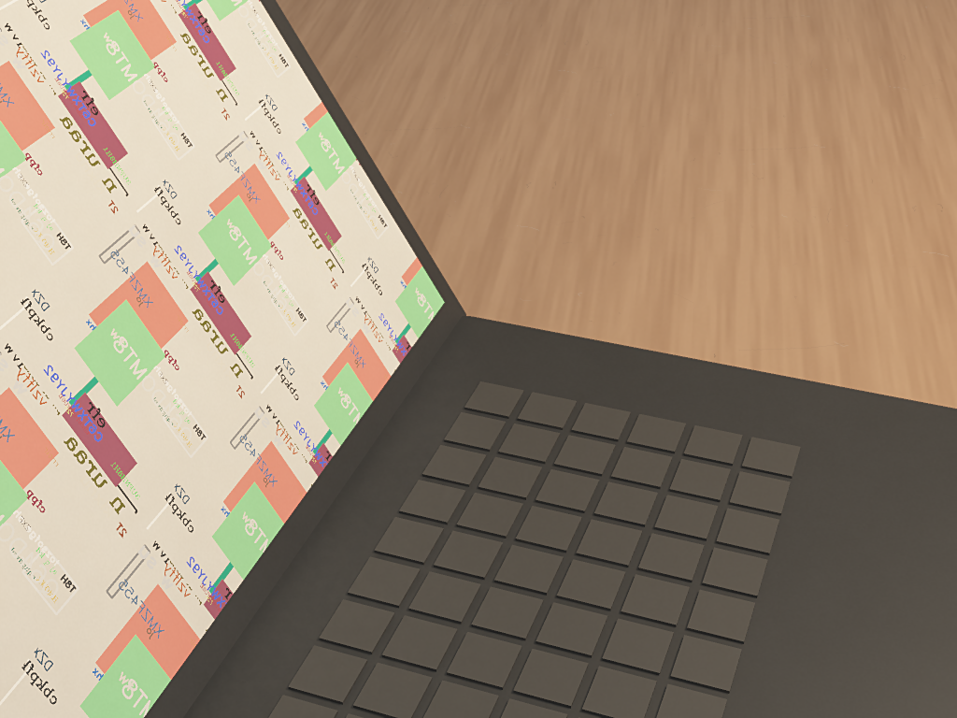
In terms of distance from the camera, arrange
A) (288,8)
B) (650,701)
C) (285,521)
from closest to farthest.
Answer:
(650,701)
(285,521)
(288,8)

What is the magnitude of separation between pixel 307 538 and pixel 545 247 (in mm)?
211

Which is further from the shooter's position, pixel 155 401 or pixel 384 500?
pixel 384 500

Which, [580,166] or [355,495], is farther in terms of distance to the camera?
[580,166]

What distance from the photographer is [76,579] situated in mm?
352

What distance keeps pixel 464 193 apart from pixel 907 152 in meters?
0.211

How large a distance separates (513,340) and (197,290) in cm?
13.8

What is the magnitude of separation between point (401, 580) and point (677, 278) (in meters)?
0.215

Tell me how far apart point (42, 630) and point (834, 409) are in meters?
0.268

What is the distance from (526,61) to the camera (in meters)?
0.758

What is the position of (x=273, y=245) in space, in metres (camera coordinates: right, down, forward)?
(-0.065, -0.036, 0.448)

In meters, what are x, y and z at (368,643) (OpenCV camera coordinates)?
(-0.030, 0.078, 0.388)

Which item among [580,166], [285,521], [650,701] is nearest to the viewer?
[650,701]

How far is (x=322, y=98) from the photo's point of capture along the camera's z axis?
1.615 feet

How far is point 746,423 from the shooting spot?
1.544ft

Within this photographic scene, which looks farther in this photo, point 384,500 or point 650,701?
point 384,500

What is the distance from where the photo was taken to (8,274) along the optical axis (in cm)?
36.0

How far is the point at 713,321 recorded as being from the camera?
0.544m

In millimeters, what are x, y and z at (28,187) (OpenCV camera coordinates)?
(-119, -45, 373)

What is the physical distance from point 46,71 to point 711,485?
23.3cm

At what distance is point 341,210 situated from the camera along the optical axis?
48.3 centimetres

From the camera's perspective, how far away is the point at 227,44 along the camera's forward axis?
457 mm

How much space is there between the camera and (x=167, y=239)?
410 mm
